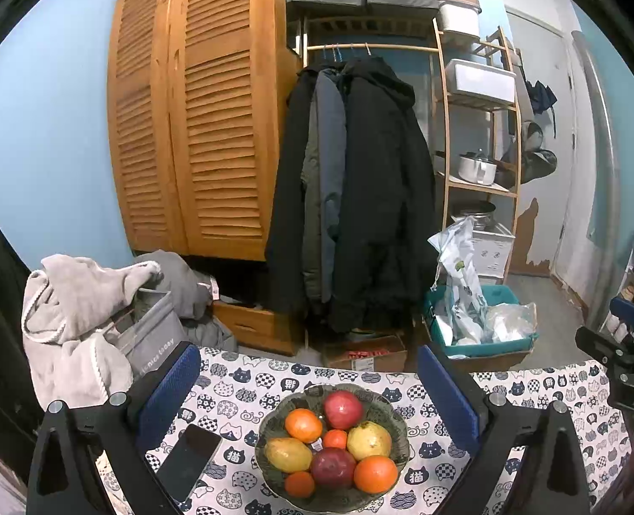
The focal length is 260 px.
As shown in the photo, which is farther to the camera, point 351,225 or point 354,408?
point 351,225

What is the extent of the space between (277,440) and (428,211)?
636 millimetres

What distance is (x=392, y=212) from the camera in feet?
2.034

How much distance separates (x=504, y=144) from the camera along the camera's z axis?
857 mm

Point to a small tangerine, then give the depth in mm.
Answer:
[335,439], 343 mm

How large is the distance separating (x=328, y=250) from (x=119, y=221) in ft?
3.110

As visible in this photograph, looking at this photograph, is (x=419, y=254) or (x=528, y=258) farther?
(x=528, y=258)

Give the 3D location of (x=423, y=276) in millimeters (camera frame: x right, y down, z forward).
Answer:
(300, 51, 692)

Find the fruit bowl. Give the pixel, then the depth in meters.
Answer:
(398, 448), 0.323 meters

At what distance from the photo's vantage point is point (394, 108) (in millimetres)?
585

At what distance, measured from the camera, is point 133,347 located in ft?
1.395

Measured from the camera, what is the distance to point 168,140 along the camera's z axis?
70.8 cm

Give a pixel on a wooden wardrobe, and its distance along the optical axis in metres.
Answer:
[194,121], 0.675 metres

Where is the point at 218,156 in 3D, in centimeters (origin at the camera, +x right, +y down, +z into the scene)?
(-29.6, -30.9, 71.2)

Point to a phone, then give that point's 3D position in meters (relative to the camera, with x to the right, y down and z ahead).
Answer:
(190, 461), at (-0.212, 0.345, 0.302)

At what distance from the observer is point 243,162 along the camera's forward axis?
27.73 inches

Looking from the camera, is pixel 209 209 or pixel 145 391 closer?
pixel 145 391

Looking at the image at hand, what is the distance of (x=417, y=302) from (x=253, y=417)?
54.3 cm

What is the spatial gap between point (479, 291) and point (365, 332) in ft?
1.460

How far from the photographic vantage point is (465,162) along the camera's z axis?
773mm

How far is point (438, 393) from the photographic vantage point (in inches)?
3.32
